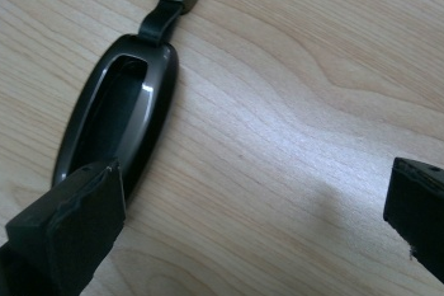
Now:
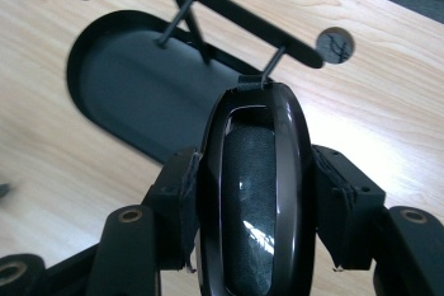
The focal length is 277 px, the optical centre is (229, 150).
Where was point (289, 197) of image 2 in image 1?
moved
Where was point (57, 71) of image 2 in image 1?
out of view
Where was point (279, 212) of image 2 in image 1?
moved
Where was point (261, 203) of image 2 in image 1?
moved
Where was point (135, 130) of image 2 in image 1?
out of view
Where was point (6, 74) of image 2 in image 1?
out of view
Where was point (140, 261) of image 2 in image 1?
on the gripper
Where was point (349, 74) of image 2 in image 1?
out of view
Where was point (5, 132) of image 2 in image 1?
out of view
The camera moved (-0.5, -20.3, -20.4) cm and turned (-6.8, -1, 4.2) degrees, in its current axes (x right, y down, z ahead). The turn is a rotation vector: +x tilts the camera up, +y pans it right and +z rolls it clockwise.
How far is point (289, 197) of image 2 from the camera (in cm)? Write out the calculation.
Same point in image 1: it moved, so can't triangulate
Depth by eye ≈ 8.3 cm
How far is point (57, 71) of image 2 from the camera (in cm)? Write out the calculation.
Same point in image 1: out of view, so can't triangulate
Depth by eye ≈ 37.0 cm
